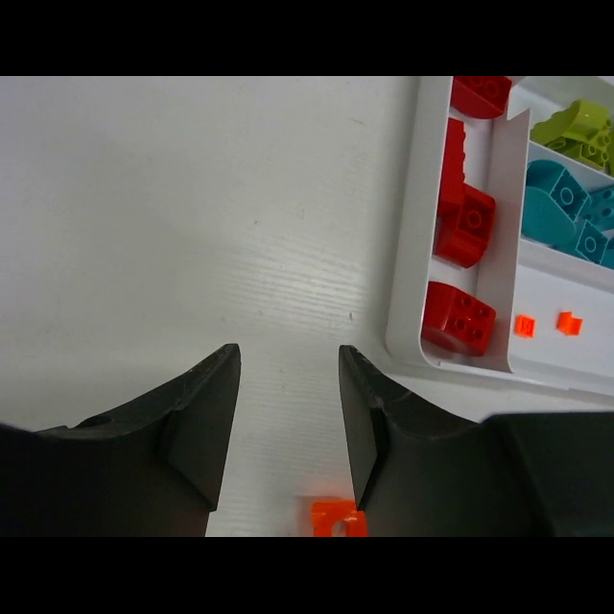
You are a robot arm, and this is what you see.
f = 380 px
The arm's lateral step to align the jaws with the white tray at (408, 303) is 73mm right.
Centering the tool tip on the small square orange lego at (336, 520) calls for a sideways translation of 24mm right.
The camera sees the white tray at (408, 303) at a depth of 253mm.
